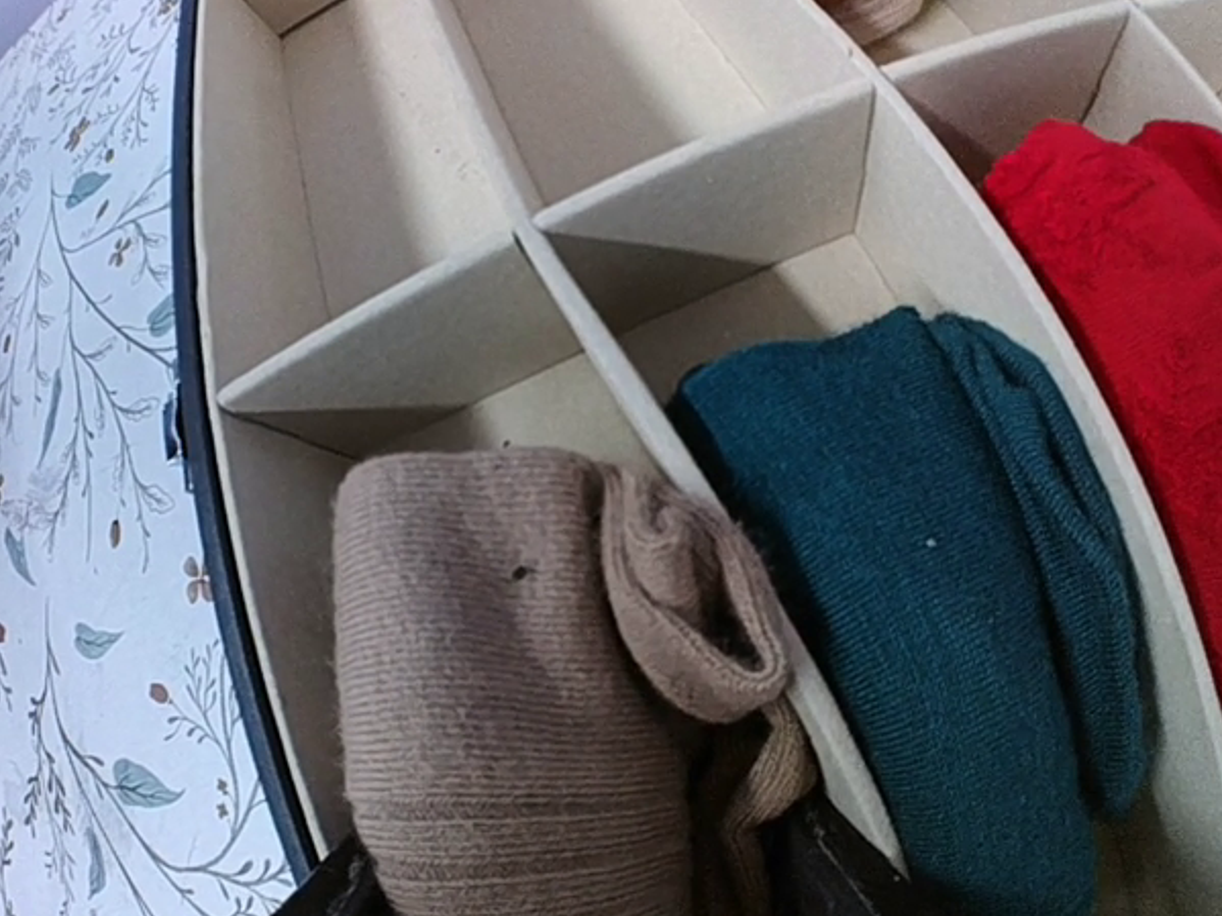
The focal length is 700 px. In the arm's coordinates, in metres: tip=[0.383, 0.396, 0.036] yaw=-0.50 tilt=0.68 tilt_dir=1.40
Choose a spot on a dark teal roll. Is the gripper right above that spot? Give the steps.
Dark teal roll: at (902, 464)
Where the gripper would land: (601, 825)
Error right in the image ~ 0.043 m
Error up in the image ~ 0.047 m
Image right, in the arm's axes = (cos(yaw), sin(yaw)) = (cos(-0.50), sin(-0.50)) = (0.878, -0.479)
Image up, in the arm's axes = (-sin(yaw), cos(yaw)) = (0.479, 0.878)
Move = error right * image right + error up * image up = 0.043 * (0.878, -0.479) + 0.047 * (0.479, 0.878) = (0.060, 0.021) m
Target = tip + move = (0.383, 0.396) + (0.060, 0.021) = (0.443, 0.417) m
Distance to move = sqrt(0.060**2 + 0.021**2) = 0.064 m
Lined up (within 0.02 m)? 0.064 >= 0.02, so no
